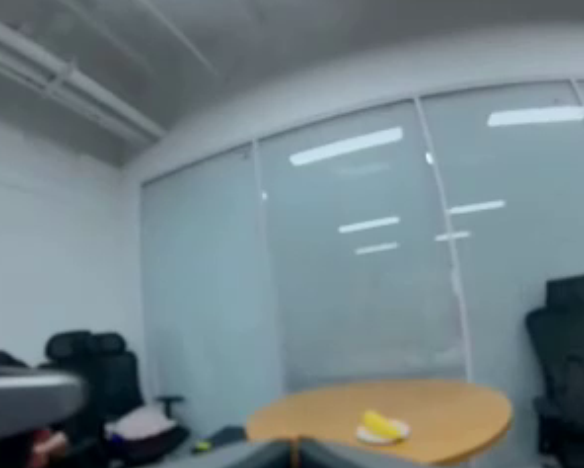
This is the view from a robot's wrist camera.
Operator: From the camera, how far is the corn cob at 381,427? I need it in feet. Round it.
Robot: roughly 2ft
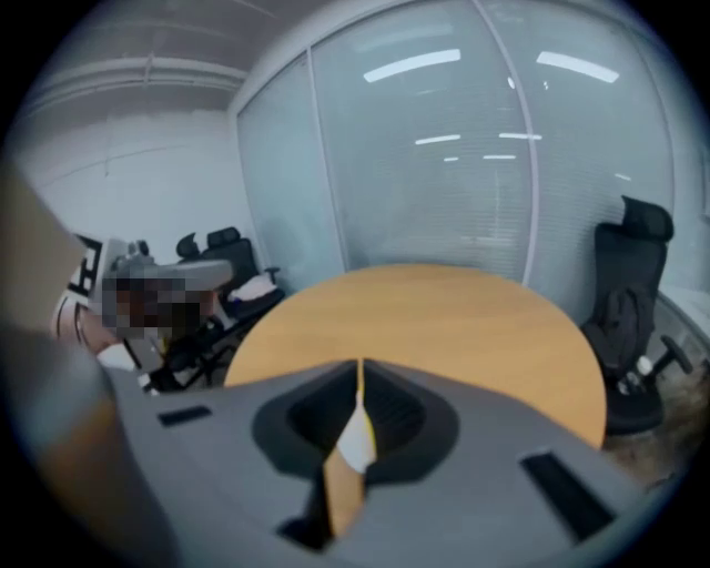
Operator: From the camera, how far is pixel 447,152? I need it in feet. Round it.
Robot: roughly 2ft
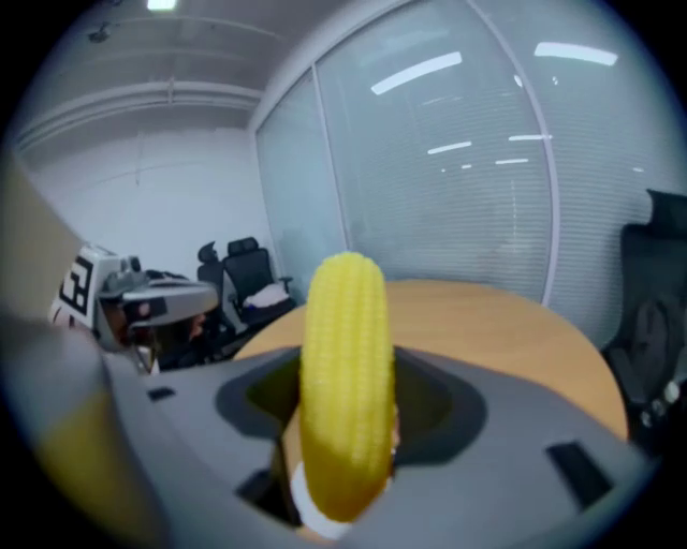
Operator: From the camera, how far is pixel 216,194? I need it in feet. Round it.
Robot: roughly 5ft
